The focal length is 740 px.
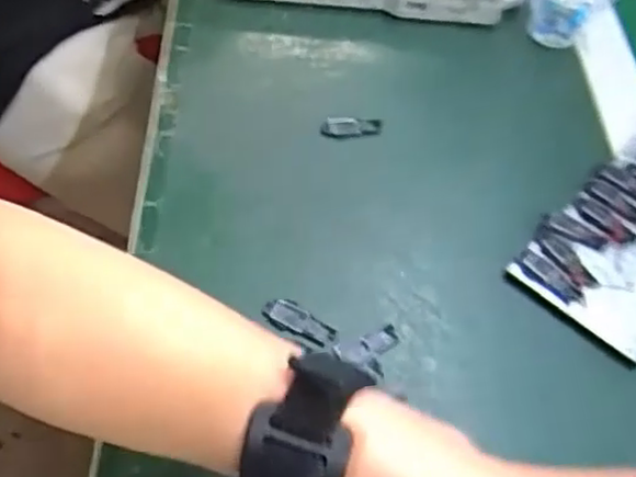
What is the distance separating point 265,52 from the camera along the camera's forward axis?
52.0 centimetres

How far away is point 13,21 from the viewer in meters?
0.676

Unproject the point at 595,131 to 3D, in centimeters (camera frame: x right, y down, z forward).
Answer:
(18.0, -7.0, 50.2)

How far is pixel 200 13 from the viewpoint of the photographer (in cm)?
54.3

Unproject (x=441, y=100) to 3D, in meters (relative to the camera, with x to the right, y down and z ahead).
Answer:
(0.082, -0.093, 0.508)

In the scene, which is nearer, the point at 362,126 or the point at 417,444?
the point at 417,444

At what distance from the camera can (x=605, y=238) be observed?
0.446 meters

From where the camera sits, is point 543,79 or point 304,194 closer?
point 304,194

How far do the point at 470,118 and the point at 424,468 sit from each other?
0.306m

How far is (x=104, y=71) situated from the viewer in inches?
28.27

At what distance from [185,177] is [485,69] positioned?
0.236 meters

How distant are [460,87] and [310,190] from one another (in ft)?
0.475

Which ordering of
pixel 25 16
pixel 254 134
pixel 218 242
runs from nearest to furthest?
pixel 218 242, pixel 254 134, pixel 25 16

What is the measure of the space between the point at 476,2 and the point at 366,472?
40.1 centimetres

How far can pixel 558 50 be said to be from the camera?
568 mm

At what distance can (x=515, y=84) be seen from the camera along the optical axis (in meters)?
0.535

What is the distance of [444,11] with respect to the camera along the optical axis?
0.553m

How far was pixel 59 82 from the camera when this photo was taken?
2.341ft

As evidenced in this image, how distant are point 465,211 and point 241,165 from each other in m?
0.139

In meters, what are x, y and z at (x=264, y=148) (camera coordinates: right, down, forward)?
(-0.034, -0.057, 0.464)

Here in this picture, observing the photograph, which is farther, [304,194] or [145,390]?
[304,194]

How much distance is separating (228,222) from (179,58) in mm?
146

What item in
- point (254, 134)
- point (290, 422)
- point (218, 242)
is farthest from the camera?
point (254, 134)
